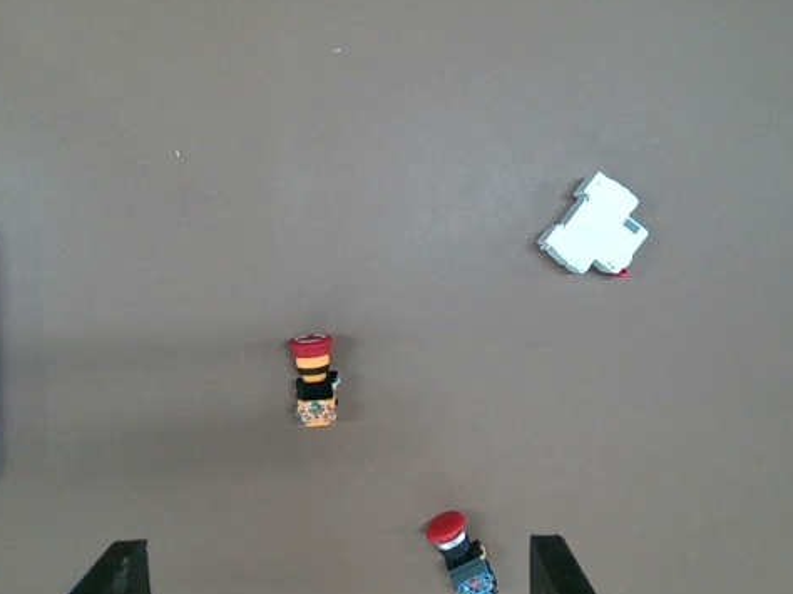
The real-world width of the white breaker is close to 2.7 in.
